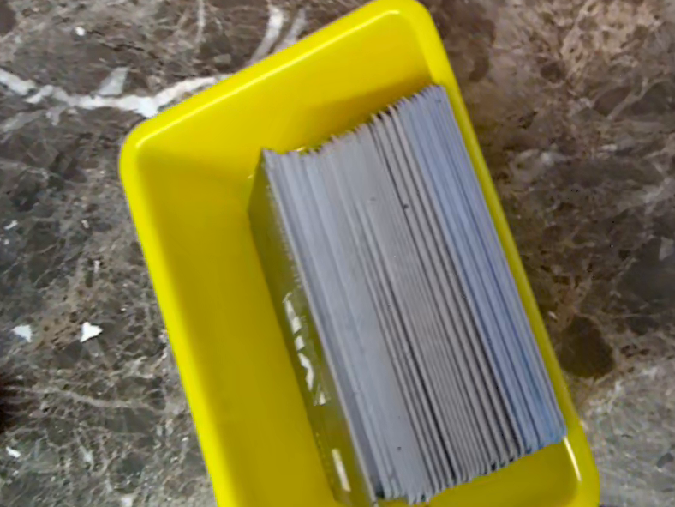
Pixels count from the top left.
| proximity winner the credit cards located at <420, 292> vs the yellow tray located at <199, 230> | credit cards |
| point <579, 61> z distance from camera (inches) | 6.5 |
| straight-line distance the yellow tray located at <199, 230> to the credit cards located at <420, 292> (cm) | 7.7 |
